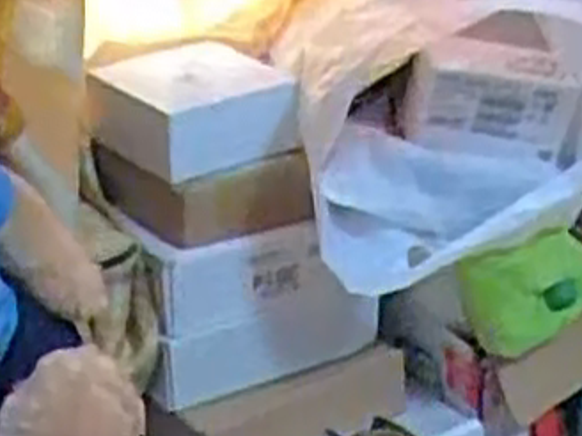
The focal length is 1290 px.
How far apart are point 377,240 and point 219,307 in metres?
0.106

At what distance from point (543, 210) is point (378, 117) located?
115 millimetres

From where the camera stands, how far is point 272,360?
0.821 metres

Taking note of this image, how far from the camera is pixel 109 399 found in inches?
23.87

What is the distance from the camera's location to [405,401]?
87.4 centimetres

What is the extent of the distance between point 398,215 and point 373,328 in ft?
0.338

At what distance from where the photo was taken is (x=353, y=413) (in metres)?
0.853

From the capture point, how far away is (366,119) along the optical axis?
0.784 metres

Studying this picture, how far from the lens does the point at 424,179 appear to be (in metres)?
0.786

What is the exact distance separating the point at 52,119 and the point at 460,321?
28.3 centimetres

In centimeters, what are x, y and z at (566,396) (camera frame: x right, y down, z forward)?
(18.6, 12.1, 86.7)

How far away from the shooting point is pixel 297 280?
823 millimetres

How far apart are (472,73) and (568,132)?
0.072 meters

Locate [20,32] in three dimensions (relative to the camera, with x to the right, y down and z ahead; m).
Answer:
(-0.174, -0.119, 0.832)

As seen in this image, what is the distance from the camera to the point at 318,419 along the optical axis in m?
0.847

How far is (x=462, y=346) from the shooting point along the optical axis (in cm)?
83.0

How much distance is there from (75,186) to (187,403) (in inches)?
5.95

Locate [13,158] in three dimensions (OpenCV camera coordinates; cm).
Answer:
(-14.4, -3.1, 66.9)
